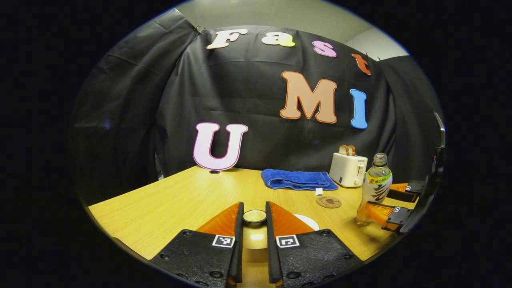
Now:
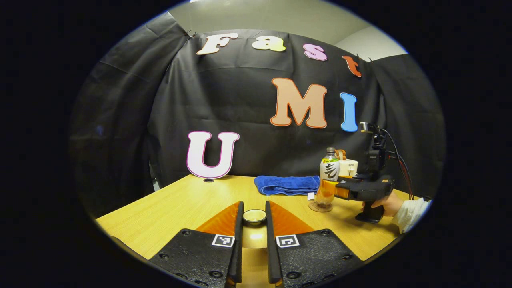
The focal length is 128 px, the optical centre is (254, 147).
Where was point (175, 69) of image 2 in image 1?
[185, 62]
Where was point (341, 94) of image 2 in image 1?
[351, 90]
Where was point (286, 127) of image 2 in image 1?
[295, 121]
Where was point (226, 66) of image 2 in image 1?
[236, 60]
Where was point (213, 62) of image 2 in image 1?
[223, 55]
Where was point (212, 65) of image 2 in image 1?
[222, 58]
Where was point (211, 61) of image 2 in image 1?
[221, 54]
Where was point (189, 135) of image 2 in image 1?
[197, 126]
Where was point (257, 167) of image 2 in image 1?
[264, 159]
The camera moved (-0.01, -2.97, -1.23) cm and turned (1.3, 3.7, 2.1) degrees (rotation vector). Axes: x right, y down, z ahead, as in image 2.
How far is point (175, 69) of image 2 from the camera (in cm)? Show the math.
Same point in image 1: (185, 62)
Lens distortion: too large to triangulate
Estimated depth: about 58.4 cm
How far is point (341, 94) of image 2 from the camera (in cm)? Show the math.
Same point in image 1: (351, 90)
Lens distortion: too large to triangulate
Estimated depth: about 63.3 cm
